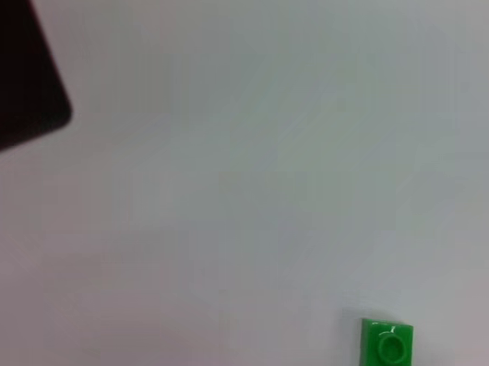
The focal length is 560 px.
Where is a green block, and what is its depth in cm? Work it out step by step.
Location: (387, 347)
Endpoints: (359, 347), (411, 351)
Apparent span = √((411 − 359)² + (351 − 347)²) = 52 px
Actual span ≈ 1.7 cm
Distance from the camera = focal length × actual span / apparent span = 560 × 1.7 / 52 = 18.3 cm
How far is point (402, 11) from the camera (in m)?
0.22
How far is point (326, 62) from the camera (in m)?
0.21
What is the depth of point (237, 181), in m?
0.20
